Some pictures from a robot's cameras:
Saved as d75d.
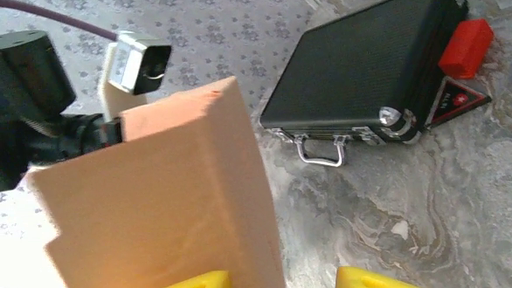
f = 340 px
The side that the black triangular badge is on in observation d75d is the right.
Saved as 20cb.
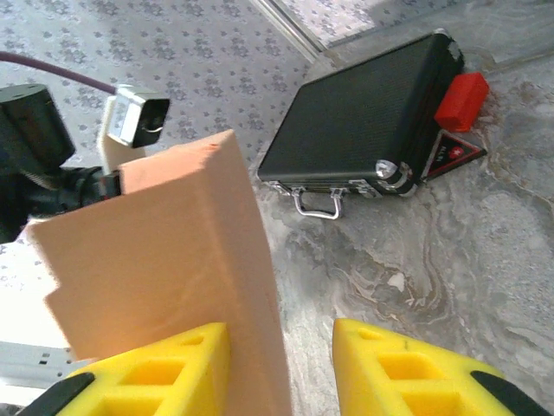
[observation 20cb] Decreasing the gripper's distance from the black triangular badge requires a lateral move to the right.
